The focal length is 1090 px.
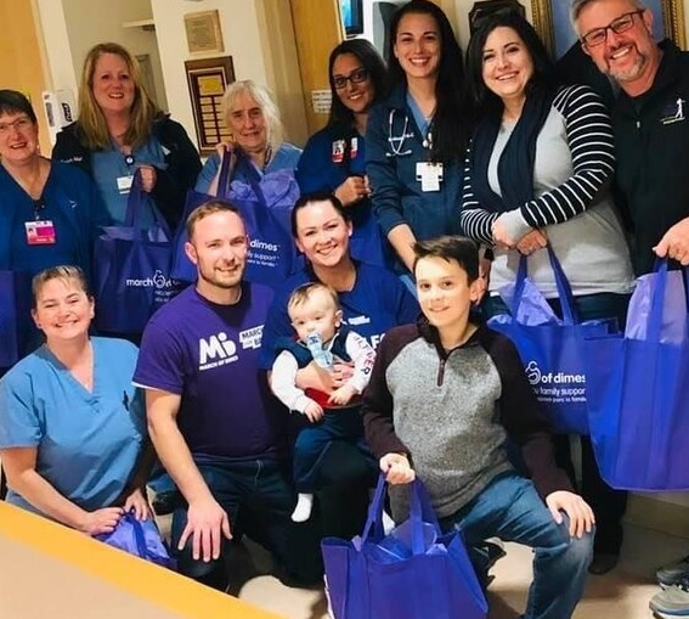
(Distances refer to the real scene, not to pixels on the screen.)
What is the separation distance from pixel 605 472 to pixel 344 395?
642 mm

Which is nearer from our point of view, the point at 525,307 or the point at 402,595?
the point at 402,595

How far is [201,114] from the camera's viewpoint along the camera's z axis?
13.6 feet

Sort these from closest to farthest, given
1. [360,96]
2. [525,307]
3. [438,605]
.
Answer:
[438,605]
[525,307]
[360,96]

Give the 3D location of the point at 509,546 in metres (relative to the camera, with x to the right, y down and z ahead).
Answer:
(0.46, 0.66, 3.02)

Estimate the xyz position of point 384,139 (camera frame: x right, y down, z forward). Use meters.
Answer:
(0.11, -0.45, 2.86)

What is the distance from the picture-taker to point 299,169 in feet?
10.6

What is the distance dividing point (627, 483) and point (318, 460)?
791 mm

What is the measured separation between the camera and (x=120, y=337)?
3388mm

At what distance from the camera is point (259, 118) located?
3298 millimetres

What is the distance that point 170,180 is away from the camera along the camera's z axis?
3.38 meters

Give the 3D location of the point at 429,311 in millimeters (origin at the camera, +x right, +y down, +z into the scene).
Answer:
(184, 5, 2352)

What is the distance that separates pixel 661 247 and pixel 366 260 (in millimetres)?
945

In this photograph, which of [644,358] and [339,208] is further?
[339,208]

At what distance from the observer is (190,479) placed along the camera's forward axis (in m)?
2.61

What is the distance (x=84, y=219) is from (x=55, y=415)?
862mm

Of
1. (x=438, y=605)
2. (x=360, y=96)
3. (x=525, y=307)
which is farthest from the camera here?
(x=360, y=96)

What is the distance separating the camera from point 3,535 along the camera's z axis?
1.69m

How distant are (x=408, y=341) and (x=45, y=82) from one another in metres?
3.12

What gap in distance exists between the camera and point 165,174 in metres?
3.36

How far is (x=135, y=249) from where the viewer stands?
3.20 meters

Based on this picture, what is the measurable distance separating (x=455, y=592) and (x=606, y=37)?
1210mm

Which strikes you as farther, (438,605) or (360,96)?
(360,96)
